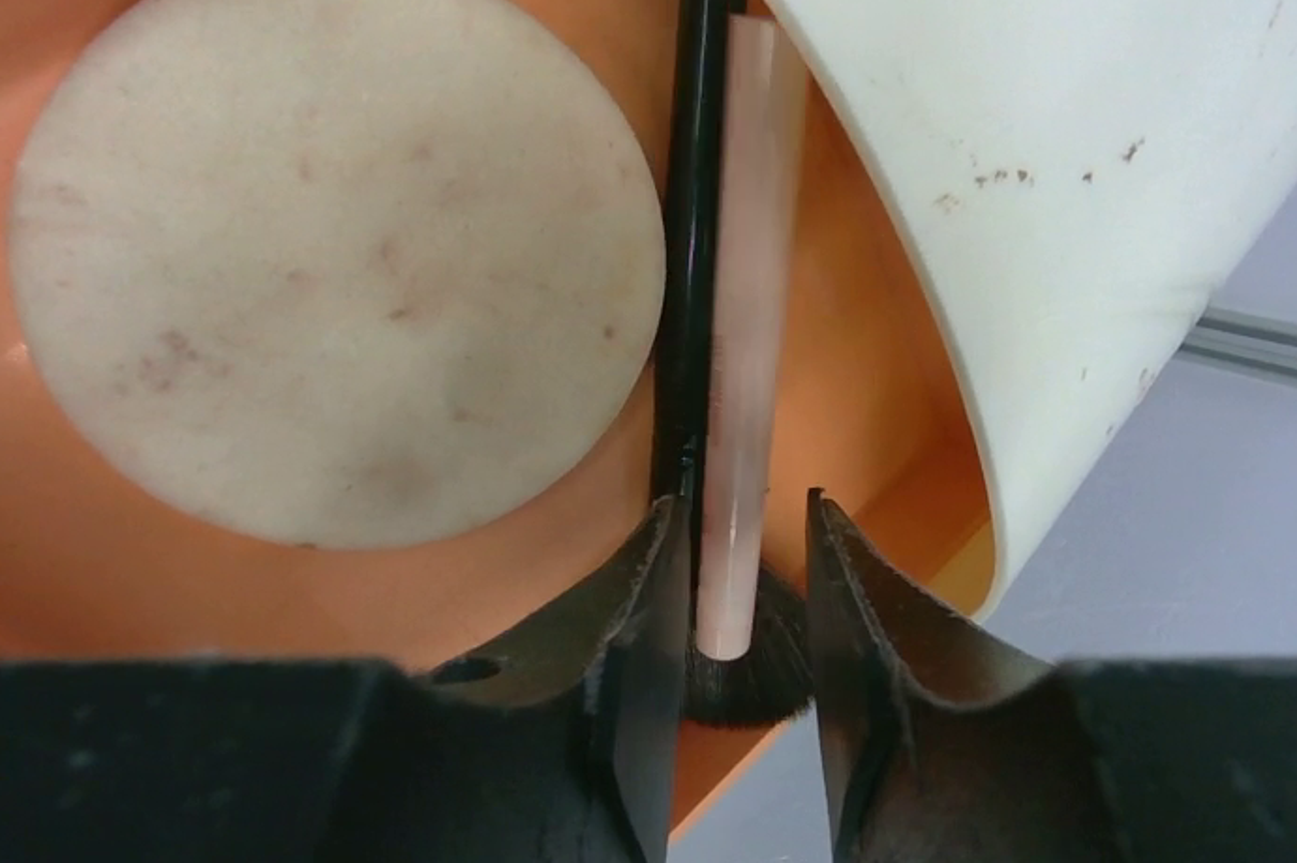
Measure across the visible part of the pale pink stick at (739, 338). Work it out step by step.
Physical size ≈ 1.2 cm
Endpoints: (713, 337), (779, 341)
Size in pixels = √((779 − 713)² + (341 − 337)²) = 66 px
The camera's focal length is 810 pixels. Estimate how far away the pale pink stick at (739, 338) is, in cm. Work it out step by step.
Depth = focal length × physical size ÷ size in pixels = 810 × 1.2 ÷ 66 = 14.7 cm
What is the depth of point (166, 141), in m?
0.099
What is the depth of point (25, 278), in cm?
9.6
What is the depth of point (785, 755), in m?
0.522
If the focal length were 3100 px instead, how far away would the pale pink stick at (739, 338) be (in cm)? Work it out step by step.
Depth = focal length × physical size ÷ size in pixels = 3100 × 1.2 ÷ 66 = 56.4 cm
